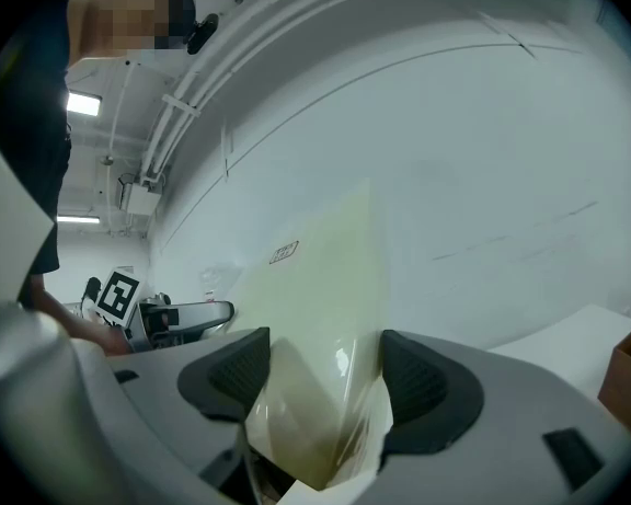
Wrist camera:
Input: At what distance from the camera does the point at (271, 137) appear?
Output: 1.014 metres.
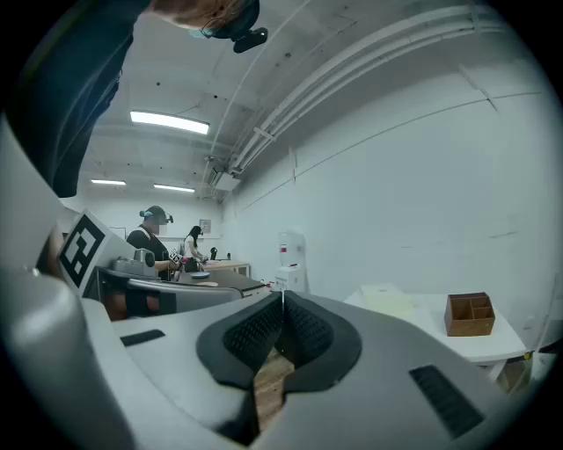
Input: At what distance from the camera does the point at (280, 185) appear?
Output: 2.233 metres.
